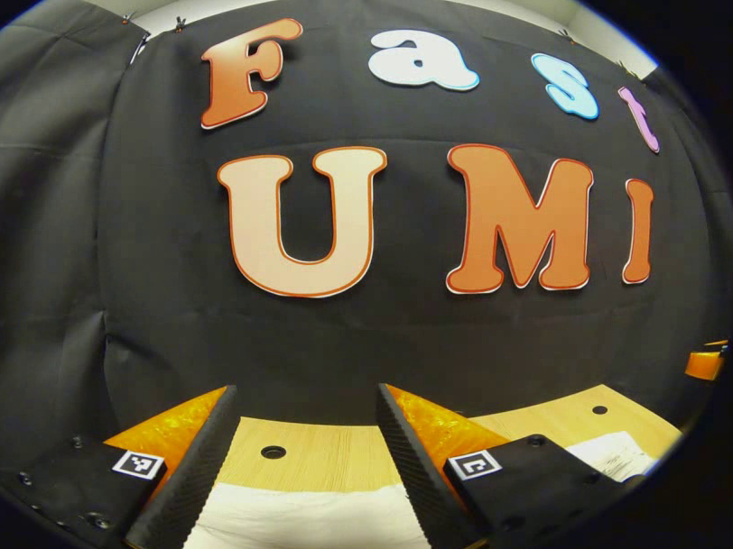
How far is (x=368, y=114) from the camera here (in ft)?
1.899

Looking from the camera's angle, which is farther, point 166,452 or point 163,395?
point 163,395

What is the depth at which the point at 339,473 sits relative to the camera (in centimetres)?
47.9

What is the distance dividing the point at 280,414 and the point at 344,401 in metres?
0.173

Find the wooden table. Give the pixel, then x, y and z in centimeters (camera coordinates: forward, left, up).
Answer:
[319, 460], at (52.1, 8.1, -47.7)

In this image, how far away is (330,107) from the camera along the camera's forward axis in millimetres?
579

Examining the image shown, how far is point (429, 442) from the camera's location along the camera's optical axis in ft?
0.292

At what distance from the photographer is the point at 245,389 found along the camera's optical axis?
630mm

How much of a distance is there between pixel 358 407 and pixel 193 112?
1010 mm

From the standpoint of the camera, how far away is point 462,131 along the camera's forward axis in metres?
0.574

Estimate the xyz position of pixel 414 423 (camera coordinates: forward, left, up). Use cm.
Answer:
(10.6, -2.3, -7.0)

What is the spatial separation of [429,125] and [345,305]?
502 mm

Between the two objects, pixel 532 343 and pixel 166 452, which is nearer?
pixel 166 452

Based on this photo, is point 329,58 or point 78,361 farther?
point 329,58

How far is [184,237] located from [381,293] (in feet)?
1.592

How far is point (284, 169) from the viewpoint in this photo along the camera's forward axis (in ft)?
1.935

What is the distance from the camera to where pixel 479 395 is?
2.066 ft

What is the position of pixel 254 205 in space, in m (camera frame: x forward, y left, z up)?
(0.595, 0.248, 0.177)
